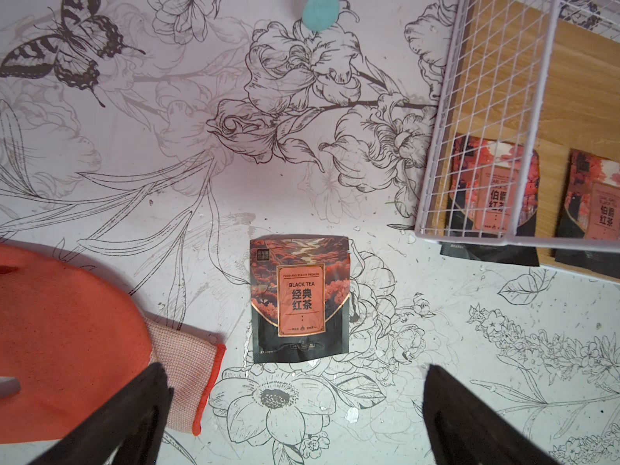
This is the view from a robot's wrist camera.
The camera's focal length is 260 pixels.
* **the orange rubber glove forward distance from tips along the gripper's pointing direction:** 64 millimetres
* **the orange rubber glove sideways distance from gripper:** left: 159 millimetres
